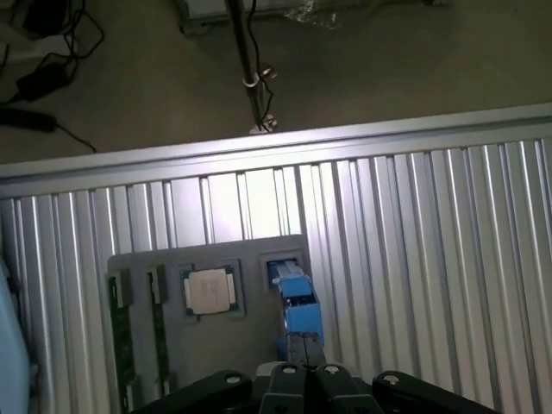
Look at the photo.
Which one is less deep in the scene, the disk at (297, 304) or point (51, 118)?
Answer:
disk at (297, 304)
Depth of point (414, 74) from the viewer, in centimeters?
Answer:
118.8
Which is the more distant of the black post at (246, 60) and point (329, 224)?
Answer:
black post at (246, 60)
Point (347, 128) vs point (337, 90): is the first one farther from the camera? Reply YES or NO.
Answer:
NO
